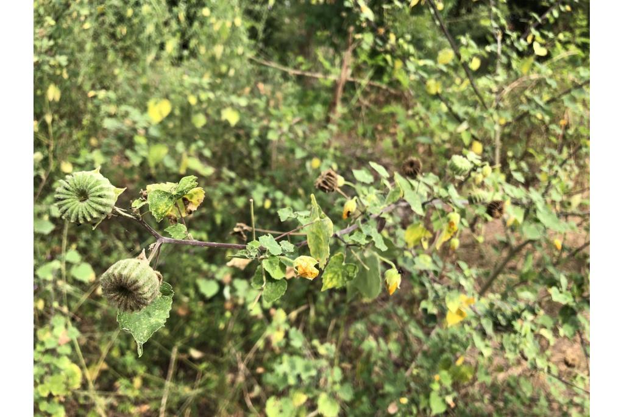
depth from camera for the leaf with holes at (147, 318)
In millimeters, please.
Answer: 154 mm
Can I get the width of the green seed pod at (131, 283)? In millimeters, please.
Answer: 19 mm
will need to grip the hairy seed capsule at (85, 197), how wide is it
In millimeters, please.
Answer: 19 mm
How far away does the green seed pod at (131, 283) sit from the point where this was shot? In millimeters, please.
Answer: 144 mm
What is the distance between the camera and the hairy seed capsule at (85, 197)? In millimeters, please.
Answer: 156 mm
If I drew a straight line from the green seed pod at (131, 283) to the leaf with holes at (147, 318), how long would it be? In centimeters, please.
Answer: 1.6 cm
